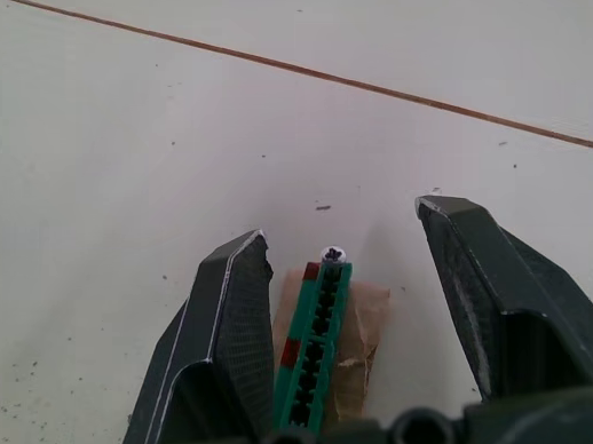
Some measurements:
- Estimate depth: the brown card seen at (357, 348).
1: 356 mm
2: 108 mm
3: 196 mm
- 2: 108 mm
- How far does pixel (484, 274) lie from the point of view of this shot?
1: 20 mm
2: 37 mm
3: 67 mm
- 3: 67 mm
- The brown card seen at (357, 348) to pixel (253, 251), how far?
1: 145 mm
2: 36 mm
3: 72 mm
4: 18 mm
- 2: 36 mm
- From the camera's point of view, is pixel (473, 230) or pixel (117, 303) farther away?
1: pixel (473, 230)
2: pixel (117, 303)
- 2: pixel (117, 303)
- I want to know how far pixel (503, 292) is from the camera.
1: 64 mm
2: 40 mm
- 1: 64 mm
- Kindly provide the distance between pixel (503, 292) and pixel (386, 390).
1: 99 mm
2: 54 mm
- 2: 54 mm
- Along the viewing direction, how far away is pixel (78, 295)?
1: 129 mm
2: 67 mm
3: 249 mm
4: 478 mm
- 1: 129 mm
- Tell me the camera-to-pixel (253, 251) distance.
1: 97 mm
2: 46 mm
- 1: 97 mm
